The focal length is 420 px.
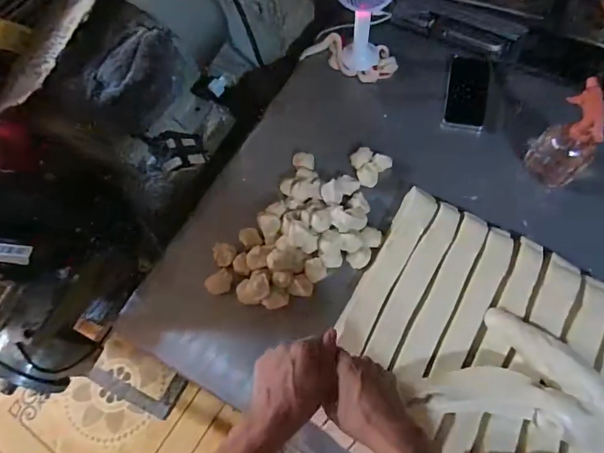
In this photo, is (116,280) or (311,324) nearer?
(311,324)

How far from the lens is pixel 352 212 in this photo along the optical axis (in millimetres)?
713

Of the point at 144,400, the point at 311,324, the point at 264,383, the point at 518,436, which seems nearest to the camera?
the point at 264,383

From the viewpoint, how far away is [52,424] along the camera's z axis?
137.6 centimetres

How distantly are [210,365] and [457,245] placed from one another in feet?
1.42

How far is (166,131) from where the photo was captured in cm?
78.9

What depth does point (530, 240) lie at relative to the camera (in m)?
0.67

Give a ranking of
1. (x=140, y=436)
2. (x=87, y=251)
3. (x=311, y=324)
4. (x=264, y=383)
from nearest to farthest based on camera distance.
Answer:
(x=264, y=383) < (x=311, y=324) < (x=87, y=251) < (x=140, y=436)

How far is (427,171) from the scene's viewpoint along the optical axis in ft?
2.54

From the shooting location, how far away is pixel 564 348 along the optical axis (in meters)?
0.57

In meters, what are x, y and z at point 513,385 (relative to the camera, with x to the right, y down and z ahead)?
(0.287, 0.213, 0.570)

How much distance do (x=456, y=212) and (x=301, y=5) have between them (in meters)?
0.60

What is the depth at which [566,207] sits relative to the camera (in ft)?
2.26

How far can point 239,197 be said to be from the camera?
779 mm

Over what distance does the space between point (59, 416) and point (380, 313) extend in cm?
123.7

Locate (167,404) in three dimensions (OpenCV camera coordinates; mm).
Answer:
(-368, 487, 1215)

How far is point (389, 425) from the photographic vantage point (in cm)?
46.0

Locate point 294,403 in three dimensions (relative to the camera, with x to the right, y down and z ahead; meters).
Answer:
(-0.007, 0.195, 0.483)

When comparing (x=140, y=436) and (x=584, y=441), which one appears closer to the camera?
(x=584, y=441)

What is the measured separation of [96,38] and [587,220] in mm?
853

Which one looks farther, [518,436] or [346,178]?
[346,178]

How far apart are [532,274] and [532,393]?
17.3 cm

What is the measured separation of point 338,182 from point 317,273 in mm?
168
